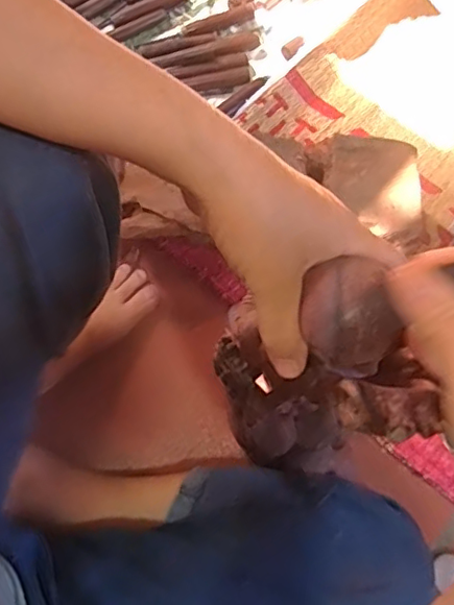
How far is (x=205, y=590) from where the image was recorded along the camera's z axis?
480 millimetres

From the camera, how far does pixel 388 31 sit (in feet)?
2.57

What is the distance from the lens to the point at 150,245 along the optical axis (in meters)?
0.68

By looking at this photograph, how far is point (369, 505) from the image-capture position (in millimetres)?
549

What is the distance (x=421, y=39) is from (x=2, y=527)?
751mm

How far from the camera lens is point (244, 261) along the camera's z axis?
0.27 metres

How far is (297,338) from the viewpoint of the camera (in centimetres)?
28.8

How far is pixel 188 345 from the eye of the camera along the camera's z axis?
2.210ft

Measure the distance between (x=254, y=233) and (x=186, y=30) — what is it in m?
0.60

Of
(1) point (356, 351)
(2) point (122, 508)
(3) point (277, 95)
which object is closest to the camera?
(1) point (356, 351)

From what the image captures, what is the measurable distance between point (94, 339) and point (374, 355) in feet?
1.34

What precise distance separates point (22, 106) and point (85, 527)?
410 millimetres

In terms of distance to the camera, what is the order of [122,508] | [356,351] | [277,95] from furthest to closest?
[277,95] > [122,508] > [356,351]

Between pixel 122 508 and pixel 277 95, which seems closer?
pixel 122 508

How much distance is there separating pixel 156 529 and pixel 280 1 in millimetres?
655

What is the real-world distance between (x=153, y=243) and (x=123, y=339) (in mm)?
111

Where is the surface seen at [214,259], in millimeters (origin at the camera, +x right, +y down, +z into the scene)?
(-15, -53, 692)

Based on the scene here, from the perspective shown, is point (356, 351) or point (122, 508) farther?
point (122, 508)

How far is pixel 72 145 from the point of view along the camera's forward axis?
251 mm

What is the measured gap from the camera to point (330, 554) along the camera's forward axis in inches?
19.81

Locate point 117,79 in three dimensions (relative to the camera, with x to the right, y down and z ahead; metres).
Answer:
(-0.045, -0.092, 0.234)

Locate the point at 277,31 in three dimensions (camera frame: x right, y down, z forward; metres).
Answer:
(0.068, -0.367, 0.764)
